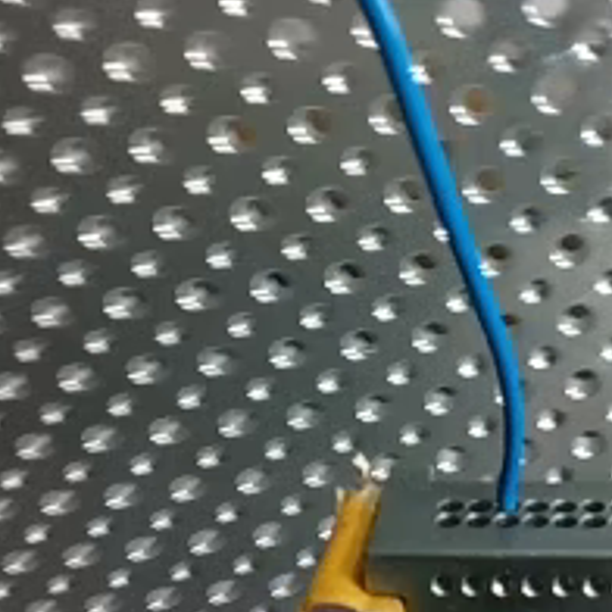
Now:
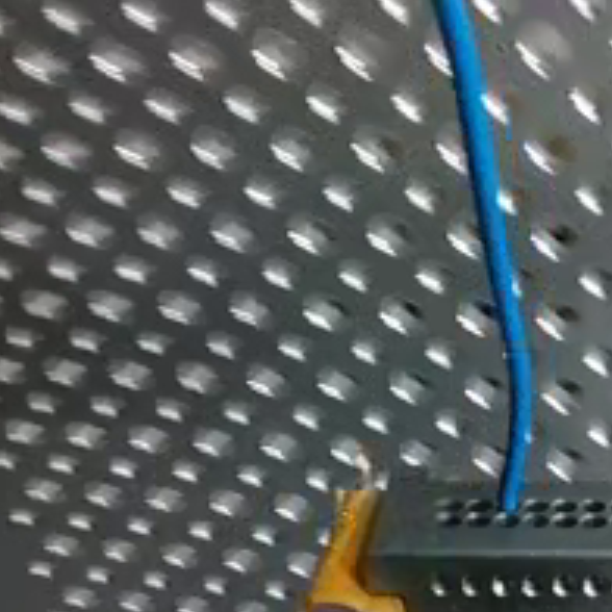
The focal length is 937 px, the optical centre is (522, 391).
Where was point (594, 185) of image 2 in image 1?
[344, 149]
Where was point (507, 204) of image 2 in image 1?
[269, 177]
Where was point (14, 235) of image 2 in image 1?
out of view
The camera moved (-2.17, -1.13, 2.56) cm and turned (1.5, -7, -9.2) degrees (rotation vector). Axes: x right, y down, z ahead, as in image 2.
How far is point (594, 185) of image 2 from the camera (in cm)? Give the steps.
Match in image 1: (344, 149)
Lens distortion: small
Corrected for the turn = (344, 149) rotated by (-1.5, 7, 9.2) degrees = (499, 162)
Parallax in x = 499 - 594 = -95 px
Pixels from centre = 499 - 522 = -23 px
Depth = (focal length × move right - pixels from centre × move ahead) / parallax = (937 × (-2.17) - (-23) × 2.56) / (-95) = (-2033.29 - (-58.88)) / (-95) = -1974.41 / (-95) = 20.8 cm
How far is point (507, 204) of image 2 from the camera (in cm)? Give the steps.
Match in image 1: (269, 177)
Lens distortion: small
Corrected for the turn = (269, 177) rotated by (-1.5, 7, 9.2) degrees = (423, 180)
Parallax in x = 423 - 507 = -84 px
Pixels from centre = 423 - 522 = -99 px
Depth = (focal length × move right - pixels from centre × move ahead) / parallax = (937 × (-2.17) - (-99) × 2.56) / (-84) = (-2033.29 - (-253.44)) / (-84) = -1779.85 / (-84) = 21.2 cm
